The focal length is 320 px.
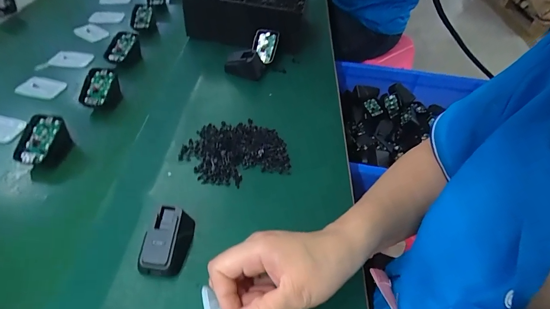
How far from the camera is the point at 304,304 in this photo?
22.3cm

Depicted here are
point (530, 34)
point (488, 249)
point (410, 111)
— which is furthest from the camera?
point (530, 34)

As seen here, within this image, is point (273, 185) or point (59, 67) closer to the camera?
point (273, 185)

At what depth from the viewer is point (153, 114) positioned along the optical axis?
1.846 ft

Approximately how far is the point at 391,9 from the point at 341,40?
0.606ft

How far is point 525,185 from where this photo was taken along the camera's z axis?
0.19 meters

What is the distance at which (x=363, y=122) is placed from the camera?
0.84 meters

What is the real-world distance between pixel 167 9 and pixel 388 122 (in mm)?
609

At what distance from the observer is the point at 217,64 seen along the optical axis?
629mm

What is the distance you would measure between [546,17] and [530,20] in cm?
8.6

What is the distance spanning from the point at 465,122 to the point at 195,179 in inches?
12.06

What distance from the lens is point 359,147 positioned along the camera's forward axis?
2.368 ft

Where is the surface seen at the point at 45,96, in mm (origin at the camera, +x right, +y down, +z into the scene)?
(-366, -92, 510)

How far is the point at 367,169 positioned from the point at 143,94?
430mm

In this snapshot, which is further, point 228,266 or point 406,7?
point 406,7

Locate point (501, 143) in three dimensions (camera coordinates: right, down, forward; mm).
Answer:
(153, -7, 217)

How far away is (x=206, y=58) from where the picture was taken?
636mm

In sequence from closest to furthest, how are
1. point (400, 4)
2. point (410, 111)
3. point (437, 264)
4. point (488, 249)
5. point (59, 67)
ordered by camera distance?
1. point (488, 249)
2. point (437, 264)
3. point (59, 67)
4. point (410, 111)
5. point (400, 4)

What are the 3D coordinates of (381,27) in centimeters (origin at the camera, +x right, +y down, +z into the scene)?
(34.9, -41.5, 104.6)

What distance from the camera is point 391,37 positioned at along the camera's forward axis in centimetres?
110.7

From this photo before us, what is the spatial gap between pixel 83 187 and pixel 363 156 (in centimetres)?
54.2

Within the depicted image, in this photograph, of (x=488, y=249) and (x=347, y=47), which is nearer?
(x=488, y=249)

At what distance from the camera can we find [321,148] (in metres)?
0.66
